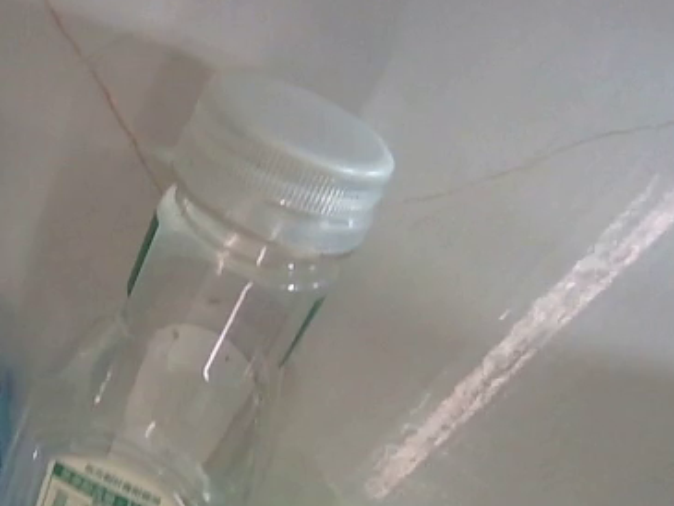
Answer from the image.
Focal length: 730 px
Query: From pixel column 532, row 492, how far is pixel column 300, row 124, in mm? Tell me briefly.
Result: Estimated: 126 mm.
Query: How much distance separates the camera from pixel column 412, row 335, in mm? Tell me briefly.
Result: The depth is 187 mm.
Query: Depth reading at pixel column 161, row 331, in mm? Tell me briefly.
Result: That's 137 mm.
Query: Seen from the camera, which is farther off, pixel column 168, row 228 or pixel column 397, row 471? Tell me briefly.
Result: Pixel column 397, row 471, by depth.
